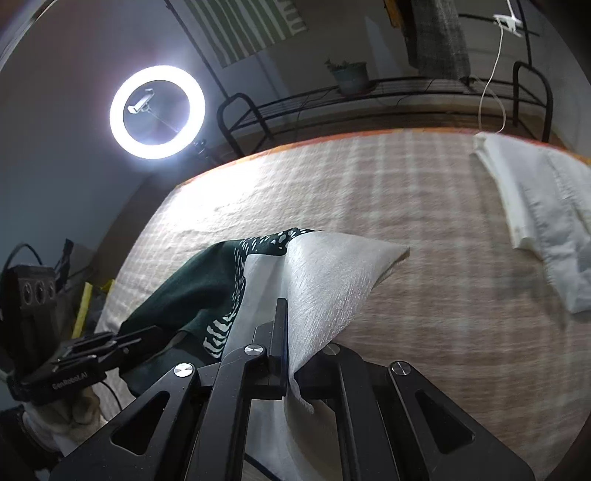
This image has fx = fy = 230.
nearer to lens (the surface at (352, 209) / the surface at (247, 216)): the surface at (352, 209)
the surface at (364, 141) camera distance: 13.1 inches
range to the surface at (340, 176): 11.7 inches
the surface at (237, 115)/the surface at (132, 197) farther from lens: the surface at (132, 197)
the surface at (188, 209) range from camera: 18.1 inches
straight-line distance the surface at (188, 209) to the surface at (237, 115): 42.3 inches
